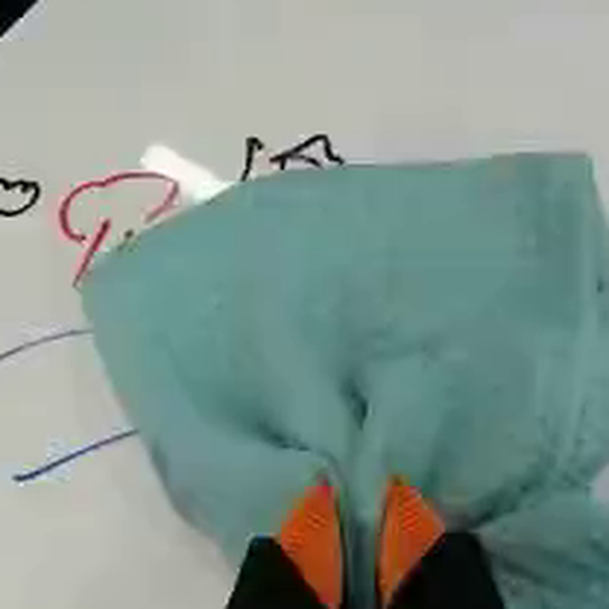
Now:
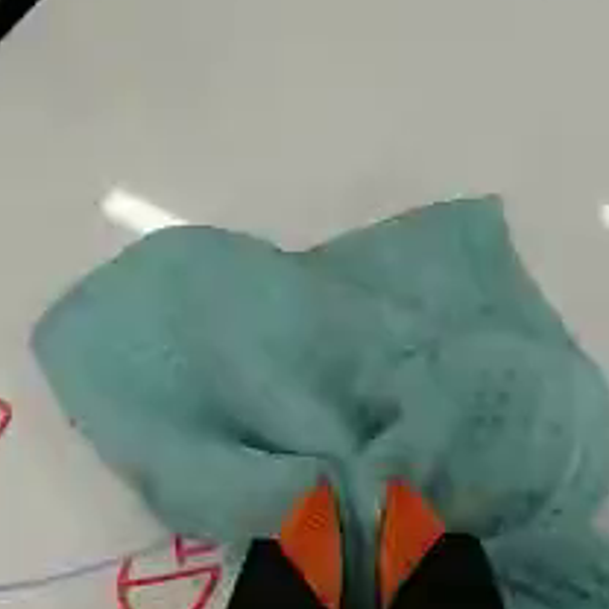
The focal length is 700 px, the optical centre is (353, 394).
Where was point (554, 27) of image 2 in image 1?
out of view
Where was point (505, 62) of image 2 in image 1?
out of view
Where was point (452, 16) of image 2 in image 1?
out of view
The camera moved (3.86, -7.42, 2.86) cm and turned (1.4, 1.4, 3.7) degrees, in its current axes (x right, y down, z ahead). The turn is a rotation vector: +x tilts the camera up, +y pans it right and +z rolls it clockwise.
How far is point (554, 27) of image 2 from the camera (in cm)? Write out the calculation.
Same point in image 1: out of view, so can't triangulate
Depth ≈ 30.3 cm
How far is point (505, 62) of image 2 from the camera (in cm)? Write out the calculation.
Same point in image 1: out of view, so can't triangulate
Depth ≈ 29.6 cm
